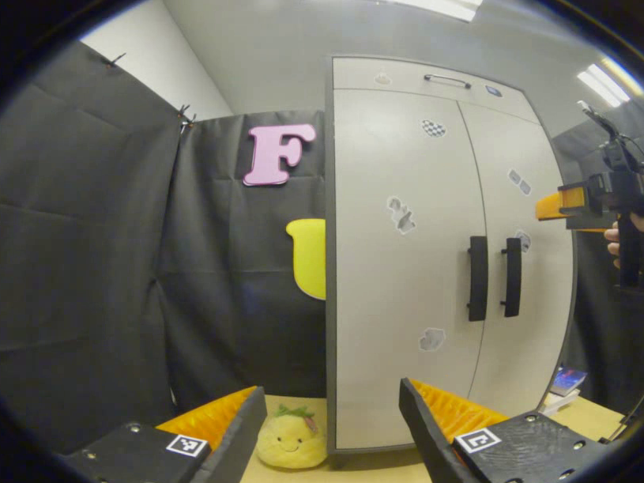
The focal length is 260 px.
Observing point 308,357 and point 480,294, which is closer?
point 480,294

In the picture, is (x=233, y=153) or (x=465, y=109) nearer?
(x=465, y=109)

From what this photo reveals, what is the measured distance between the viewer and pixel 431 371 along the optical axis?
1.157ft

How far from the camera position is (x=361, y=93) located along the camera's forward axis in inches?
16.47

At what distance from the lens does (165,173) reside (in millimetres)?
868

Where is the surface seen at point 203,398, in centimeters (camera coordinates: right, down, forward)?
(-48.9, 70.4, 74.6)

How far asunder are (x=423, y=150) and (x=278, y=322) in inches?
29.88

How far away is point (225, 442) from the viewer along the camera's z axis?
6.7cm

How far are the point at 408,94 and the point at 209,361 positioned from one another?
111.5 centimetres

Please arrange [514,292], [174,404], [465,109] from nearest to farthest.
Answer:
[514,292] → [465,109] → [174,404]

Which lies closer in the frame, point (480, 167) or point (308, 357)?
point (480, 167)

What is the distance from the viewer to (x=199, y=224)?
0.887 metres

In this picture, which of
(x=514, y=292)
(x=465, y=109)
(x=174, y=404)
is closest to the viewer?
(x=514, y=292)

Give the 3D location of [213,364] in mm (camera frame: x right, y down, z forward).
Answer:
(-421, 522, 796)

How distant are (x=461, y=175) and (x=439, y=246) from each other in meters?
0.153

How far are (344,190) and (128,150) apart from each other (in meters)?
0.828

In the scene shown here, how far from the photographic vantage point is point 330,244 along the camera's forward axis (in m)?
0.385

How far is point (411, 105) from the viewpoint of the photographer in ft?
1.339

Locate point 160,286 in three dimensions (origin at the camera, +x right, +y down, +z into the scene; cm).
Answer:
(-61.4, 17.9, 79.9)

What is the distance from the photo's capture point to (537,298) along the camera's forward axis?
1.154ft

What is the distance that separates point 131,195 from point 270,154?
58.9 centimetres

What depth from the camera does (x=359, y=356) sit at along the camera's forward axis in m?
0.365

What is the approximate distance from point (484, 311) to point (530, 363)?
247 mm
